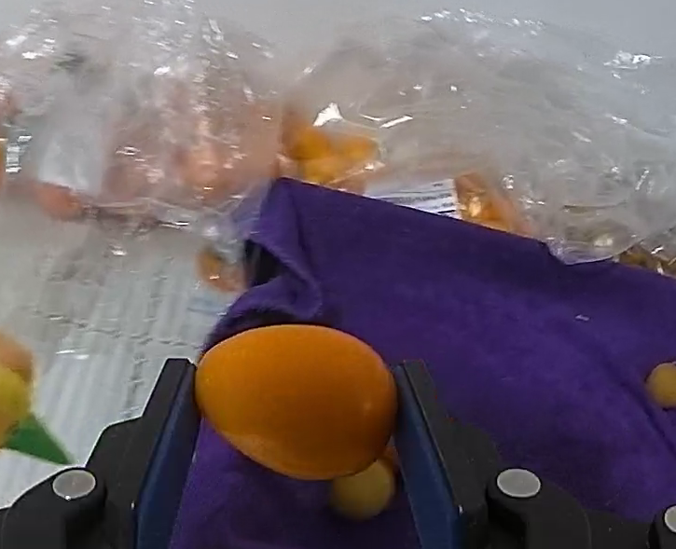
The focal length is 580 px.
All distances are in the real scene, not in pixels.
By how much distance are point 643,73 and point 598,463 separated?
0.244 meters

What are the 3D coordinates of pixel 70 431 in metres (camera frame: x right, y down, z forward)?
(-0.103, 0.063, 0.202)

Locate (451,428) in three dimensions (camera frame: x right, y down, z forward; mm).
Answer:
(20, 27, 97)

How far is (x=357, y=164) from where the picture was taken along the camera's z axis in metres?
0.324

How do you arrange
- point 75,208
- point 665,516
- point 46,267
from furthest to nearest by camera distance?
point 75,208, point 46,267, point 665,516

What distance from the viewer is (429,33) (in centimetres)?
34.1

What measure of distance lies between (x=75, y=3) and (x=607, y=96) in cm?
34.3

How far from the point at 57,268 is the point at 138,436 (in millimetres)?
200

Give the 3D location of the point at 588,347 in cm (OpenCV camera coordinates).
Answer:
(15.1, 4.5, 32.1)

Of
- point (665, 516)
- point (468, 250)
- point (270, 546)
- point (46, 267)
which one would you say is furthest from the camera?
point (468, 250)

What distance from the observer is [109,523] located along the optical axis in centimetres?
7.2

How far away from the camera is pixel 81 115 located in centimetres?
26.5

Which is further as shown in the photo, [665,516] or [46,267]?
[46,267]

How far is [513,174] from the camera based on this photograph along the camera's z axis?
35.4 cm

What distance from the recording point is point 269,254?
0.861 feet

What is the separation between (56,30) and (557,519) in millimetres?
315

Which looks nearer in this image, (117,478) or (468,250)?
(117,478)

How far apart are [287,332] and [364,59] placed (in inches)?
10.89

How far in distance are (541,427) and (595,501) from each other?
0.048 metres

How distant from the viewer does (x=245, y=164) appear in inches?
11.59

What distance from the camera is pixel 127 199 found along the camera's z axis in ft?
0.905

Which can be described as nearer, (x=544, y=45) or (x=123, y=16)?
(x=123, y=16)

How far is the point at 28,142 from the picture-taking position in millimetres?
260
